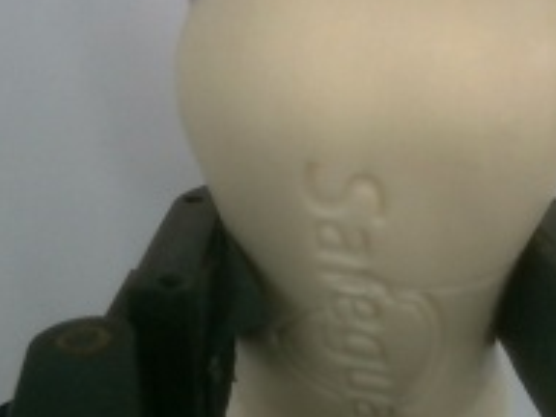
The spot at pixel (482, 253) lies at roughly 80 millimeters from the camera.
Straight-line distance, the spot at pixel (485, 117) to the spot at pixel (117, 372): 48 millimeters.
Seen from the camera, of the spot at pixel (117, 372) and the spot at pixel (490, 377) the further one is the spot at pixel (490, 377).
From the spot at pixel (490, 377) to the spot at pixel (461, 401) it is 7 millimeters.
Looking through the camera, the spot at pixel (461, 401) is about 92 millimeters away.
